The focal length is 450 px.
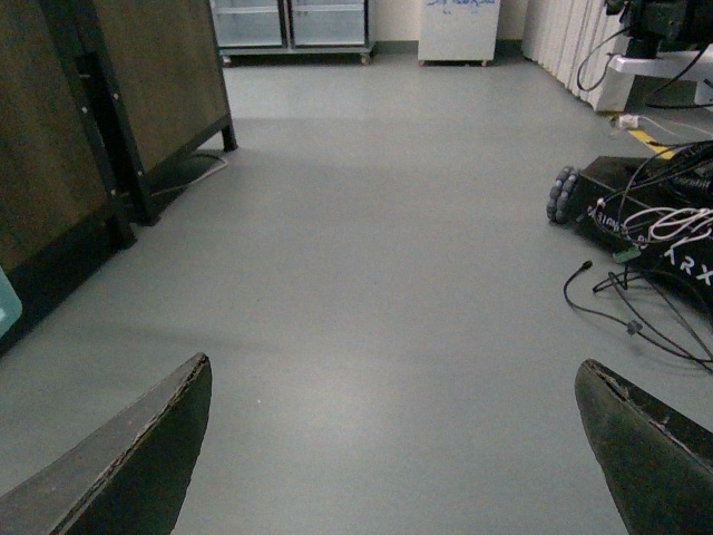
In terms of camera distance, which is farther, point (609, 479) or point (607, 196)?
point (607, 196)

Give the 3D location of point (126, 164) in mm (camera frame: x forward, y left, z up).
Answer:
(1162, 607, 286)

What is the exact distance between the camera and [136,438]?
2.79 inches

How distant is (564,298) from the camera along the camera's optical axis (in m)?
0.957

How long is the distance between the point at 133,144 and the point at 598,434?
130.5 cm

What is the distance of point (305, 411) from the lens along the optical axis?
724mm

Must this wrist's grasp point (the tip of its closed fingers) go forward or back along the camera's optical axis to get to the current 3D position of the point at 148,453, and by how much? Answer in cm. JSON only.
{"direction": "back", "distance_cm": 2.7}

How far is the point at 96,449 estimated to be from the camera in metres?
0.069

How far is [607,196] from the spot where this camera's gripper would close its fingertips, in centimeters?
107.8

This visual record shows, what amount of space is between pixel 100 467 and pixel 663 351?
0.965 metres

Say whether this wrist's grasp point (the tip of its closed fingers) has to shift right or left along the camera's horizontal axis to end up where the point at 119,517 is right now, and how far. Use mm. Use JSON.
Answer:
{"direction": "left", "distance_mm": 44}

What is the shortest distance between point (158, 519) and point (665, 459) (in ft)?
0.290

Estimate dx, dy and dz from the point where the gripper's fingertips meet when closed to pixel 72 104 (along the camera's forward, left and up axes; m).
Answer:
(0.881, 0.642, 0.399)

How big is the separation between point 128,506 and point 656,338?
971 mm

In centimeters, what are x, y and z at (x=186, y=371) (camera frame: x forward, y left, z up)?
(8.8, 3.4, -2.0)

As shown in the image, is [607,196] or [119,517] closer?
[119,517]

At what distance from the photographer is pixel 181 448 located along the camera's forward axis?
0.084m

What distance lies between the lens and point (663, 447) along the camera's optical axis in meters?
0.074

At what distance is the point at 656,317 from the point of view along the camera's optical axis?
890 millimetres

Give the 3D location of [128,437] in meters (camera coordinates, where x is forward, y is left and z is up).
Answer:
(0.071, 0.037, -0.026)

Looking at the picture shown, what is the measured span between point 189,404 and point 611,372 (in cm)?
8.6

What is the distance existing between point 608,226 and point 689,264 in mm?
205

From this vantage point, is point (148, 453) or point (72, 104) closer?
point (148, 453)

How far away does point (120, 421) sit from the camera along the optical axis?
2.93 inches

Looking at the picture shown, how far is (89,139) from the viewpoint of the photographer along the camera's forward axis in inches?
40.74
